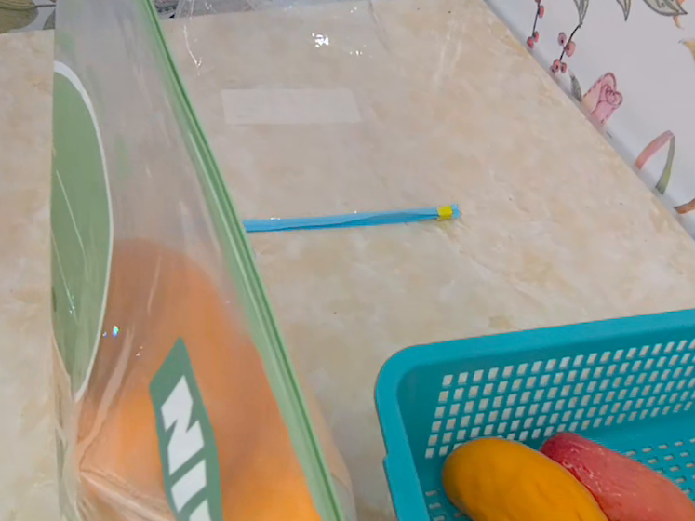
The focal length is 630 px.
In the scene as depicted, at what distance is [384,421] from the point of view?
34.5cm

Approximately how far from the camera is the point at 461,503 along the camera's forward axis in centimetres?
39.1

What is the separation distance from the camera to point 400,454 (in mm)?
329

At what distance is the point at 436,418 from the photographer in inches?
15.61

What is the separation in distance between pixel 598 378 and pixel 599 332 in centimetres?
4.1

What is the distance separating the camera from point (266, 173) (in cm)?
60.5

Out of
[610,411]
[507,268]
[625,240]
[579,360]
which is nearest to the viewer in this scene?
[579,360]

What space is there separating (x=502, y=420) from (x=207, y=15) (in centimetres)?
61.3

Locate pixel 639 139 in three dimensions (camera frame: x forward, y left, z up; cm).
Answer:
(70.6, -33.1, 12.4)

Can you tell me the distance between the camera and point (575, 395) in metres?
0.422

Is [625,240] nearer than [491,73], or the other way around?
[625,240]

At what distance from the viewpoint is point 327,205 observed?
0.589 meters

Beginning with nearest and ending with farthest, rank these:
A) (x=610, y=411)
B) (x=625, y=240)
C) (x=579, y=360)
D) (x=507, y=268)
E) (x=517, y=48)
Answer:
(x=579, y=360), (x=610, y=411), (x=507, y=268), (x=625, y=240), (x=517, y=48)

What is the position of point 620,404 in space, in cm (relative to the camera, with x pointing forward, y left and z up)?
(44.2, -20.2, -9.9)

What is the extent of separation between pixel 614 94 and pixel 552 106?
7.1cm

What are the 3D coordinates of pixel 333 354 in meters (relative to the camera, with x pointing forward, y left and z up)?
(0.487, 0.010, -0.070)

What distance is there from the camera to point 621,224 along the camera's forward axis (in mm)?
624

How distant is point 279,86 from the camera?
0.692 metres

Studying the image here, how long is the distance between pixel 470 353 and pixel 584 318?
0.702ft

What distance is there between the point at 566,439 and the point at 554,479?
0.187 ft

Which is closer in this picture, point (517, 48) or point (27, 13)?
point (27, 13)

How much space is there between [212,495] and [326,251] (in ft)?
1.369

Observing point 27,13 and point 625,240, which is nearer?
point 625,240
